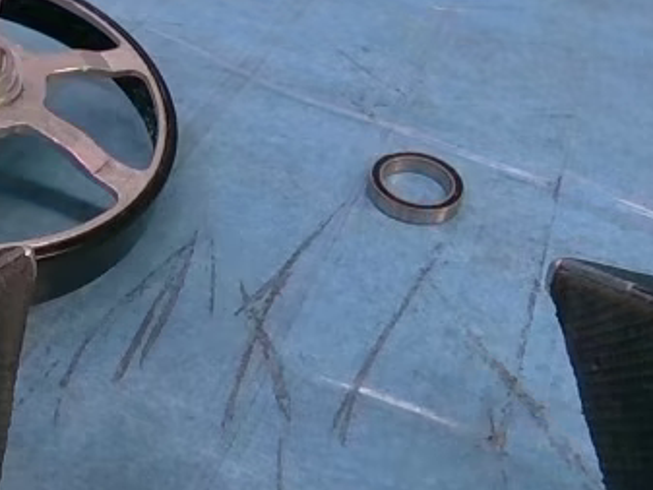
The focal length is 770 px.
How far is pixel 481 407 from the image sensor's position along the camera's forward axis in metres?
0.137

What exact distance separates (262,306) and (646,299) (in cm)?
7.3

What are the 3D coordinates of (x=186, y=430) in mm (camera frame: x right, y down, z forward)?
(-23, 30, 124)

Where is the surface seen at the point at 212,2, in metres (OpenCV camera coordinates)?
(-0.033, -0.072, 0.221)

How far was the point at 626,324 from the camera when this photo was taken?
9.2 centimetres

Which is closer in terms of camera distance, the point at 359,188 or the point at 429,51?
the point at 359,188

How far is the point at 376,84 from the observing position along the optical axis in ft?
0.661

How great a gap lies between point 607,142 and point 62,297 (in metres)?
0.134

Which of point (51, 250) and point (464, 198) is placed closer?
point (51, 250)

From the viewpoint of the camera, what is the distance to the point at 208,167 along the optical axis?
170 millimetres

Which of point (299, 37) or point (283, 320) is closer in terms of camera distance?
point (283, 320)

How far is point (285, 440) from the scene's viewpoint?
127mm

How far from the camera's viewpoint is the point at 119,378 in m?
0.128

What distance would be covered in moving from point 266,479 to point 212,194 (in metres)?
0.066

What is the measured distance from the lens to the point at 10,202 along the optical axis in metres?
0.151

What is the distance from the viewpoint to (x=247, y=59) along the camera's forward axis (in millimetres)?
203

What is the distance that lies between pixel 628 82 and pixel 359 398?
130mm

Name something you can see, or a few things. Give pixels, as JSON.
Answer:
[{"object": "small metal ring", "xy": [417, 186]}]
